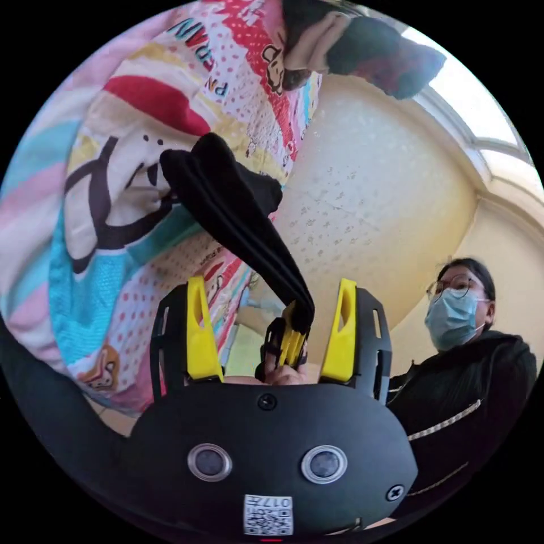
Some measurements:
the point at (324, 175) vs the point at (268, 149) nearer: point at (268, 149)
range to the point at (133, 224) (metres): 0.11
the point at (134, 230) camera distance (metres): 0.11
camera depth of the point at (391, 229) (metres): 1.44
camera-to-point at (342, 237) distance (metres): 1.60
